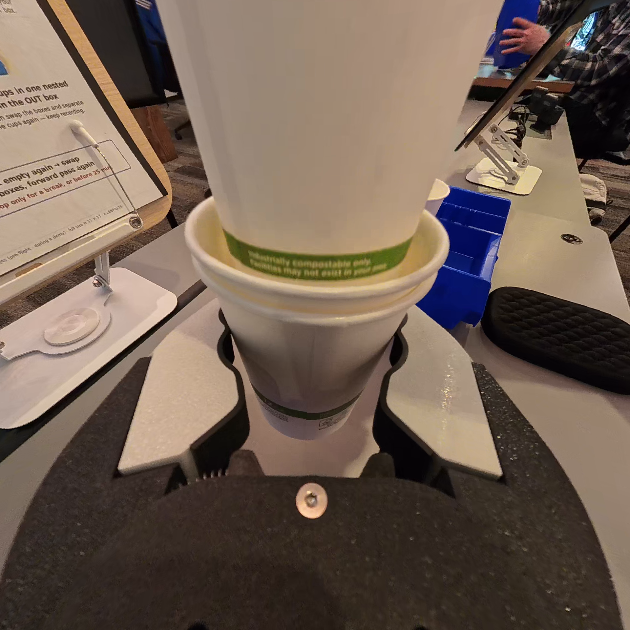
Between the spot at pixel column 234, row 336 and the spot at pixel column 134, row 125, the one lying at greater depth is the spot at pixel column 134, row 125.
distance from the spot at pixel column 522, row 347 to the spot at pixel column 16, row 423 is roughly 57.4 cm
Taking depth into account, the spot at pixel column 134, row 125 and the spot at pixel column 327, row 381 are 35.6 cm apart.
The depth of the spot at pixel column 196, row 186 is 225.3 cm.
